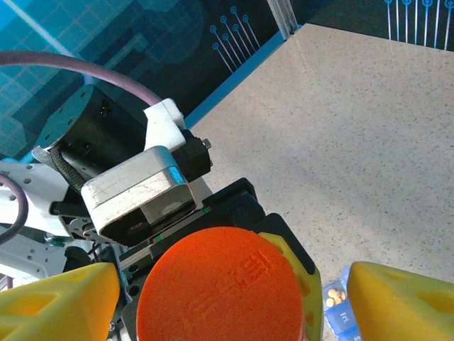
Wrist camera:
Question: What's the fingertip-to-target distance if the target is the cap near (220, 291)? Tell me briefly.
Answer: Measured at the fingertips, my distance to the cap near (220, 291) is 0.016 m.

